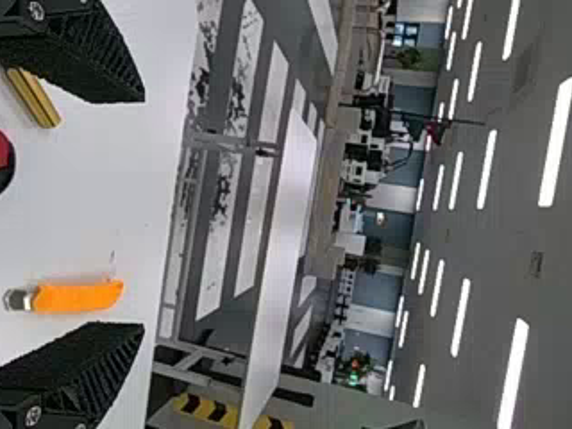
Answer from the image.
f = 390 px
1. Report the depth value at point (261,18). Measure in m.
Approximately 2.85 m
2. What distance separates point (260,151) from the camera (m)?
Approximately 1.76 m
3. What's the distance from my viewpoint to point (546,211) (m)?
Approximately 3.75 m
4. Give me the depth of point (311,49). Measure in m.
Approximately 4.58 m
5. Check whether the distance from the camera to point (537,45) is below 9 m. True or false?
True
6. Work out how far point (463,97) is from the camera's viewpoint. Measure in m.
Approximately 8.46 m
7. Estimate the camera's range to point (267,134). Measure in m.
Approximately 3.46 m
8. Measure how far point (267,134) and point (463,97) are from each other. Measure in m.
Approximately 6.72 m
